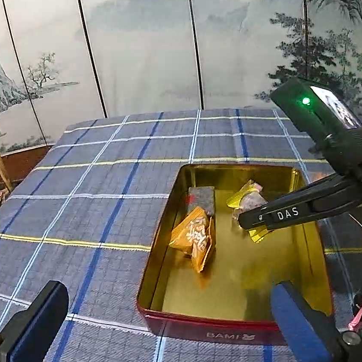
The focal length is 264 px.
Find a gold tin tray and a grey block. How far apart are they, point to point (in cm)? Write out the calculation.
Gold tin tray: pixel (317, 257), depth ≈ 24.0 cm
Grey block: pixel (200, 198), depth ≈ 35.1 cm
Difference in the image plane ≈ 13.0 cm
Depth difference = 35.1 − 24.0 = 11.1 cm
Straight-line distance = √(difference in the image plane² + depth difference²) = √(13.0² + 11.1²) = 17.1 cm
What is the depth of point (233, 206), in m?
0.346
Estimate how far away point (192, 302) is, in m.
0.266
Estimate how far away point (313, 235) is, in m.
0.262
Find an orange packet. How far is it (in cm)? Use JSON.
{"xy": [196, 234], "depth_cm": 28.8}
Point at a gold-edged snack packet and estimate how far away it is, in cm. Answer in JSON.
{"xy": [251, 198], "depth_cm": 31.7}
